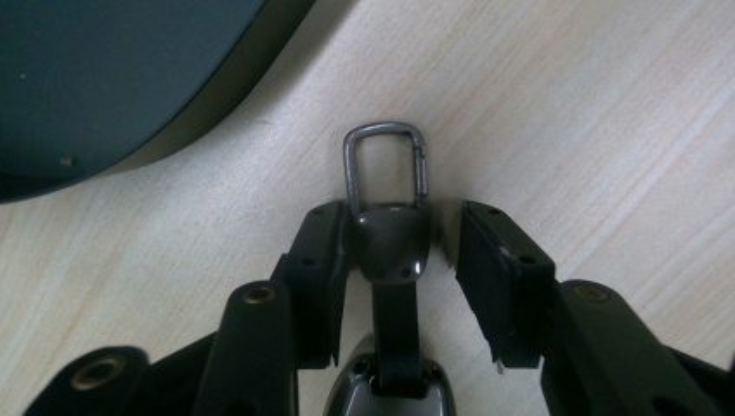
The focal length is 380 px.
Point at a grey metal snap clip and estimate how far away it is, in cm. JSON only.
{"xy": [390, 226], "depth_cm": 8.7}
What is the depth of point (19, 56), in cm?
9.5
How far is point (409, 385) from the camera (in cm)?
9.4
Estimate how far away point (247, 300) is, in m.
0.063
